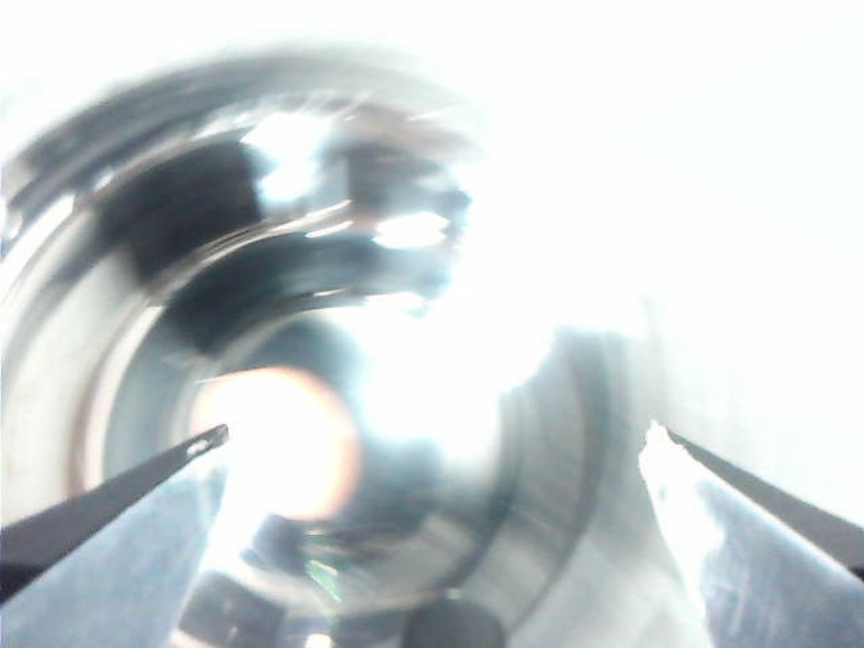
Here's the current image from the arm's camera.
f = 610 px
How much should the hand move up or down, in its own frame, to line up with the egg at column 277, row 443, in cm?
7.9 down
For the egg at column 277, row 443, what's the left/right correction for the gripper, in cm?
7.5 to the left
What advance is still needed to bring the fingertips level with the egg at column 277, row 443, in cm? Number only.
12.3
